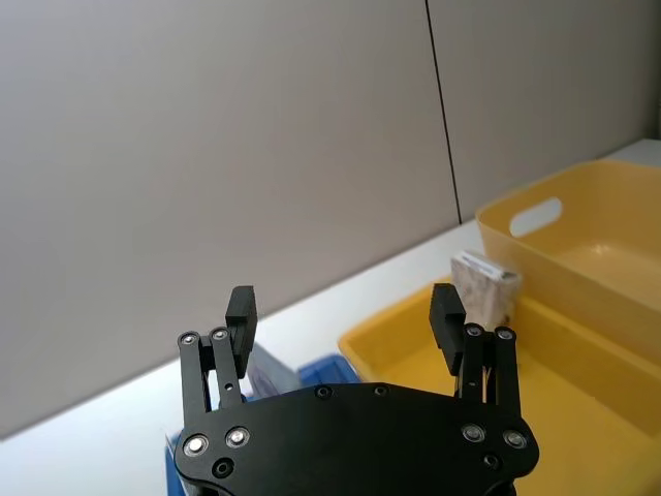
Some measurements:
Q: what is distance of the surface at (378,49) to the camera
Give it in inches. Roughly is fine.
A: 21 inches
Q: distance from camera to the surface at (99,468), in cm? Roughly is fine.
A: 42 centimeters
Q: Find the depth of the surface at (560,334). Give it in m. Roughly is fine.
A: 0.37 meters
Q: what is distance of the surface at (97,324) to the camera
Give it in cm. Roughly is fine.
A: 50 centimeters
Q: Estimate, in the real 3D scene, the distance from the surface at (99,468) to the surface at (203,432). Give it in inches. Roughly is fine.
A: 17 inches
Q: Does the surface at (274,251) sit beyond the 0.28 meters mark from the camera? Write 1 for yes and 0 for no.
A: 1
